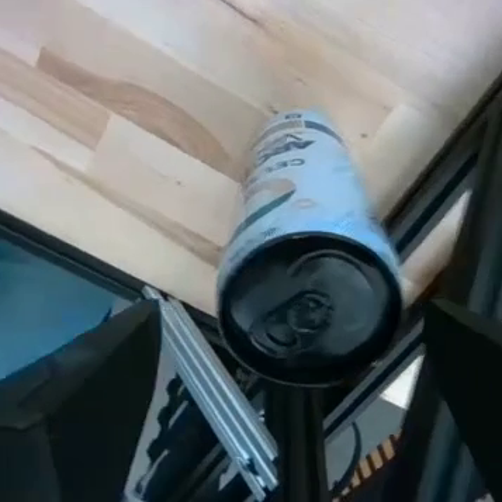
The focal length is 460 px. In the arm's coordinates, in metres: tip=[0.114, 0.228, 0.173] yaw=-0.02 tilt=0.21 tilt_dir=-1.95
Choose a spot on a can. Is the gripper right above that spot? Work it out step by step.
Can: pixel (310, 290)
Where the gripper would land: (306, 265)
Offset right in the picture ~ 0.001 m
Offset up in the picture ~ -0.008 m
Picture right, in the arm's axes = (cos(yaw), sin(yaw)) = (cos(-0.02), sin(-0.02)) = (1.000, -0.020)
Picture up, in the arm's axes = (-sin(yaw), cos(yaw)) = (0.020, 1.000)
Move = offset right * picture right + offset up * picture up = 0.001 * (1.000, -0.020) + (-0.008) * (0.020, 1.000) = (0.001, -0.008) m
New position = tip + move = (0.114, 0.228) + (0.001, -0.008) = (0.115, 0.220) m
Distance to move = sqrt(0.001**2 + (-0.008)**2) = 0.008 m
Lined up (within 0.02 m)? 0.008 < 0.02, so yes
